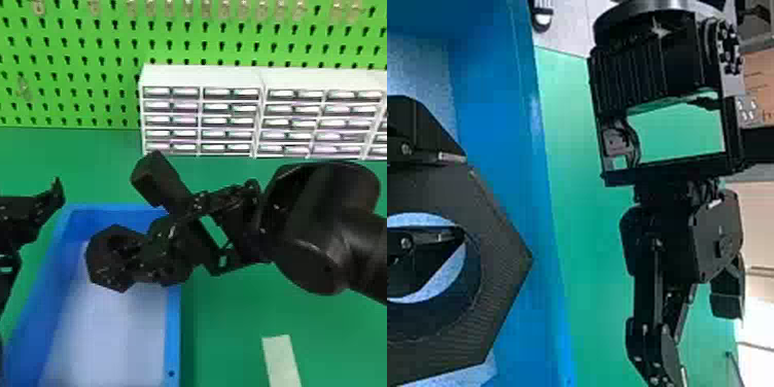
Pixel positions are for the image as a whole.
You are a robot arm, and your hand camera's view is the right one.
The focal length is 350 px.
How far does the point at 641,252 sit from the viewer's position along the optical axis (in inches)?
8.59

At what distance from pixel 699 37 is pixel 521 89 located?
0.159 meters

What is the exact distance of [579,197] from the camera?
1.595 ft

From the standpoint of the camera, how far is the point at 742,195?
2335 mm

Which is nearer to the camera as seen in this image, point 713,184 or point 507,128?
point 713,184

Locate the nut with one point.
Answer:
[503,270]

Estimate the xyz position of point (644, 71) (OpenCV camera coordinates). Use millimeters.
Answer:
(40, -77, 217)

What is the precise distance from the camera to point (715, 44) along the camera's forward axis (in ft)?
0.620

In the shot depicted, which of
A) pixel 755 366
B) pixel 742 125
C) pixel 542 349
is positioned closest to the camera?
pixel 742 125

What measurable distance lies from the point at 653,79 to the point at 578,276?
1.070 feet

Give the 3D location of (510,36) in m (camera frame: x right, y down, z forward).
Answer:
(-0.059, -0.133, 0.300)

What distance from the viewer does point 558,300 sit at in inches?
12.42

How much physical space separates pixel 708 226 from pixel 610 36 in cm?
14.1

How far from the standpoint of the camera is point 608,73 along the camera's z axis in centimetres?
23.7

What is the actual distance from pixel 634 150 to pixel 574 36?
1436 mm

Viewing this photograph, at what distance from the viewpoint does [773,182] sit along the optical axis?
219.5cm

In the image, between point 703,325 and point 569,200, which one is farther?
point 703,325

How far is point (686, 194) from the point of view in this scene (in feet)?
0.707
